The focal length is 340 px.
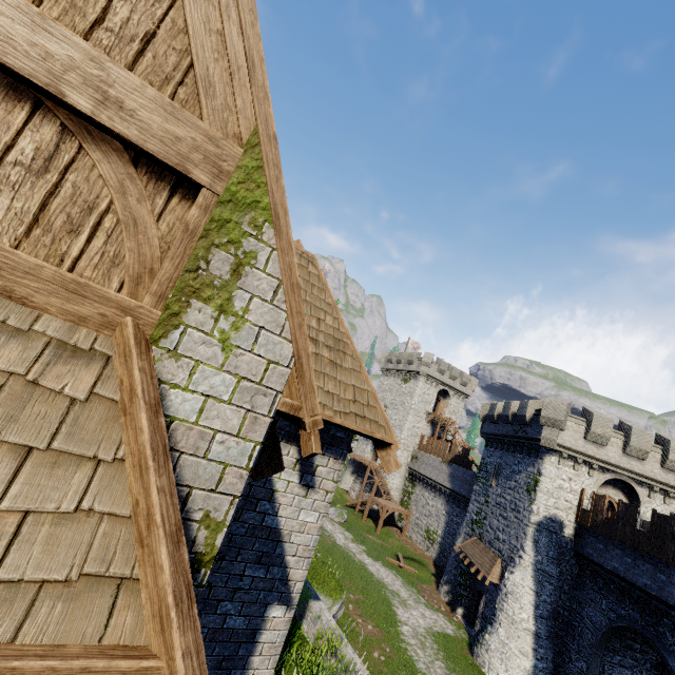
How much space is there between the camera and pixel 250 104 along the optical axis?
2395mm

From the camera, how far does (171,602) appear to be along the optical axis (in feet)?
4.69

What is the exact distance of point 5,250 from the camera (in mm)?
1754

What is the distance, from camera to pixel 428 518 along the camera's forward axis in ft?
128

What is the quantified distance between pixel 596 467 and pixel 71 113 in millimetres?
29156

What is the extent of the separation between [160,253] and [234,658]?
623cm

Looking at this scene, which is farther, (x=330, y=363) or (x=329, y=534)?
(x=329, y=534)

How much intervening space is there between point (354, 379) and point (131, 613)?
5.01 metres

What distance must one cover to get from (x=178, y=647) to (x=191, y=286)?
1800 mm

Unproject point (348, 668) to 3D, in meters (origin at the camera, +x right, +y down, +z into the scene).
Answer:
(0.29, 8.73, 8.91)

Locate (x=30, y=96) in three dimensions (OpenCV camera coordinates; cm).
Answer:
(-172, -135, 189)

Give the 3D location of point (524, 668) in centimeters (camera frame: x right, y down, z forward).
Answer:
(1071, 1892, 1931)

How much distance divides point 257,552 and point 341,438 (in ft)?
7.23

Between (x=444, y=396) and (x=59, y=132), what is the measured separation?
2122 inches

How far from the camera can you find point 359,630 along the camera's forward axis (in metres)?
19.7

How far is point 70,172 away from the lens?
6.45 feet

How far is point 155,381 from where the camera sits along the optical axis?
6.39ft

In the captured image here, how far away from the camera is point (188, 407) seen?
84.4 inches

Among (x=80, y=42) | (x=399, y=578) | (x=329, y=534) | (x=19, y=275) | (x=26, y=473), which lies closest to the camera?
(x=26, y=473)

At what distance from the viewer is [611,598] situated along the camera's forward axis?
60.5 feet

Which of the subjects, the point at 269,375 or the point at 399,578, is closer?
the point at 269,375

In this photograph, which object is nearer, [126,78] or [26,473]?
[26,473]

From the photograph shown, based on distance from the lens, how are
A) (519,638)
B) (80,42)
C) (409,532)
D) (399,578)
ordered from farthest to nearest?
1. (409,532)
2. (399,578)
3. (519,638)
4. (80,42)
